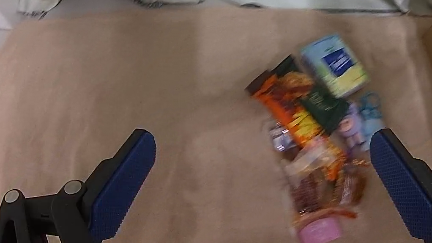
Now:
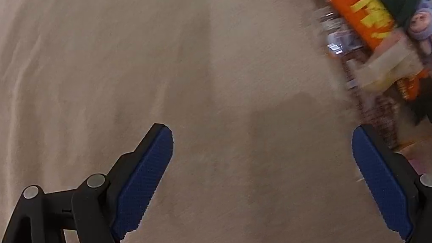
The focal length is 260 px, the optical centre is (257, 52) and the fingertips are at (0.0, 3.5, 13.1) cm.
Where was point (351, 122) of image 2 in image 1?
[285, 194]
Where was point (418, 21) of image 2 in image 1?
[344, 125]
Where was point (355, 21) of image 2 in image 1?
[291, 131]
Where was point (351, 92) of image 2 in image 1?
[285, 175]
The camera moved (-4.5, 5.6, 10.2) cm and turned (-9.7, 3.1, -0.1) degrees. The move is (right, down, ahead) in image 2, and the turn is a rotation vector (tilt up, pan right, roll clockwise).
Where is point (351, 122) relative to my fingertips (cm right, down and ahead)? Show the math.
In image 1: (285, 194)
Lens distortion: large, but it mostly cancels out here
With the camera's turn undone = (285, 194) rotated by (9.7, -3.1, 0.1) degrees = (269, 141)
Disparity in x = 269 - 351 = -82 px
Pixels from centre = 269 - 257 = 12 px
Depth = (focal length * move right - pixels from centre * move ahead) / disparity = (260 * (-4.5) - 12 * 10.2) / (-82) = (-1170 - 122.4) / (-82) = -1292.4 / (-82) = 15.8 cm
Right of the camera ~ 6.1 cm
Down from the camera ~ 4.5 cm
From the fingertips = (right, down, depth) - fingertips = (6.1, 4.5, 15.8) - (0.0, 3.5, 13.1) = (6.1, 1.0, 2.7) cm
Between the fingers? no
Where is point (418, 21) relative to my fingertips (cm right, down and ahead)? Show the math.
In image 1: (344, 125)
Lens distortion: too large to triangulate
Depth by eye ~ 16.5 cm
Right of the camera ~ 11.9 cm
Down from the camera ~ -2.3 cm
From the fingertips = (right, down, depth) - fingertips = (11.9, -2.3, 16.5) - (0.0, 3.5, 13.1) = (11.9, -5.8, 3.4) cm
Between the fingers? no
